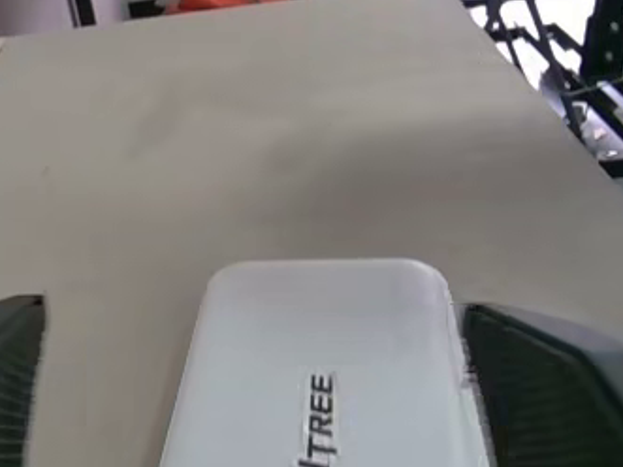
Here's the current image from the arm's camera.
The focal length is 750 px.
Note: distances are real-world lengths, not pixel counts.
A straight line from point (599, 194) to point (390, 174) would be 9.3 centimetres long.
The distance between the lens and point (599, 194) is 35.1 centimetres.
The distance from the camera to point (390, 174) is 37.7 centimetres.
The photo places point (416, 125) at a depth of 42.6 centimetres.
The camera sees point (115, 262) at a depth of 31.8 centimetres.
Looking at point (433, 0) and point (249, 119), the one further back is point (433, 0).
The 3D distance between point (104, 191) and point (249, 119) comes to 10.7 centimetres.
